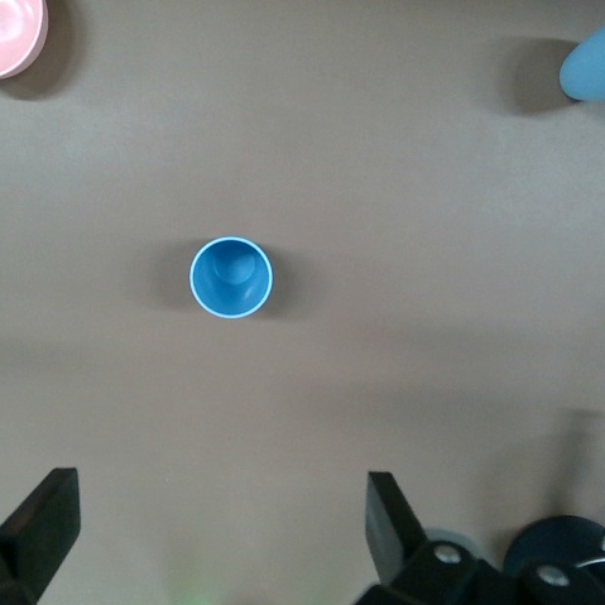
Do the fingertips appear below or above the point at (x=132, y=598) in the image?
Above.
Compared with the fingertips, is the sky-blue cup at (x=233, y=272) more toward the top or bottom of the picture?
Top.
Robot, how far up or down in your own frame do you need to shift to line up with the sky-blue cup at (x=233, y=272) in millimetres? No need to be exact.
50 millimetres up.
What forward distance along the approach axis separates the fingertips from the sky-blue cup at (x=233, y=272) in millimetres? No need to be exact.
417 millimetres.
